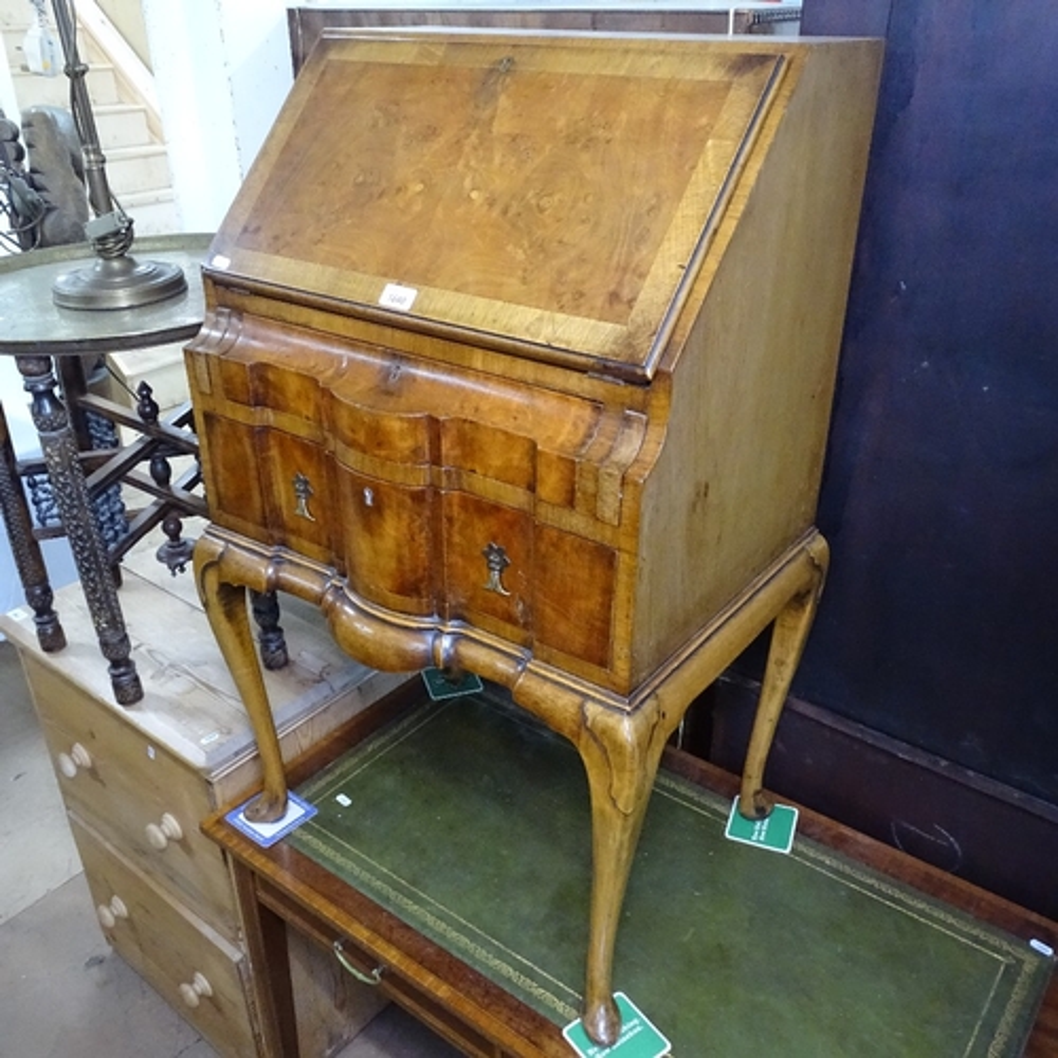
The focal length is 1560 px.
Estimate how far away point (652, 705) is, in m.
1.432
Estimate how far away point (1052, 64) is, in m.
1.475
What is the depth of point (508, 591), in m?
1.458
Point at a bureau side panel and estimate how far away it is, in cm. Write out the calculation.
Location: (760, 358)
Opposite edges: (640, 676), (843, 47)
Size in pixels = √((843 − 640)² + (676 − 47)²) = 661 px
True size ≈ 61.4 cm
Distance = focal length × true size ÷ size in pixels = 1560 × 61.4 ÷ 661 = 144.9 cm
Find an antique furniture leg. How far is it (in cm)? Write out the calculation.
Location: (79, 525)
Opposite edges: (32, 356), (130, 703)
Size in pixels = √((130 − 32)² + (703 − 356)²) = 361 px
True size ≈ 42.4 cm
Distance = focal length × true size ÷ size in pixels = 1560 × 42.4 ÷ 361 = 183.2 cm
